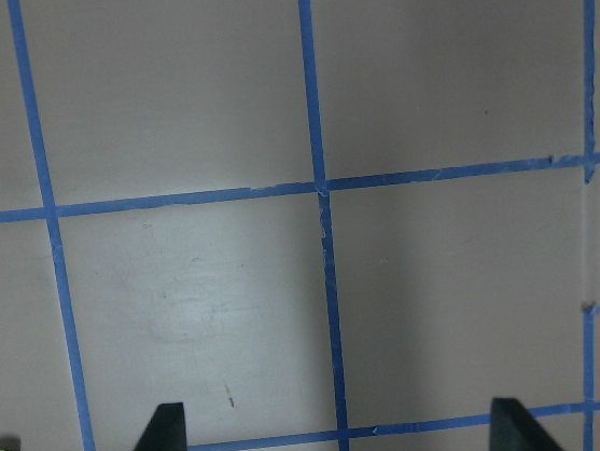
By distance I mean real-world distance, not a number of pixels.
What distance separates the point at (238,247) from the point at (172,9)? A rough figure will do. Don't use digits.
Twenty-one centimetres.
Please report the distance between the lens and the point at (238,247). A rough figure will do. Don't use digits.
Forty-five centimetres.
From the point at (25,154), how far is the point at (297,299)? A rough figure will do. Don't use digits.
Twenty-seven centimetres.
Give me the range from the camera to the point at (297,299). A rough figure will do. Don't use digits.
Forty-six centimetres.
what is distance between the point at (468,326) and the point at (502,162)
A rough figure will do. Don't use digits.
Fifteen centimetres.
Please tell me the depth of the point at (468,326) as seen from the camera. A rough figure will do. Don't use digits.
Forty-seven centimetres.
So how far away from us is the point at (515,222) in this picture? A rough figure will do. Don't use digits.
Forty-six centimetres.
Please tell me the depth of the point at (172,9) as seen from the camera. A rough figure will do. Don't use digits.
Forty-two centimetres.
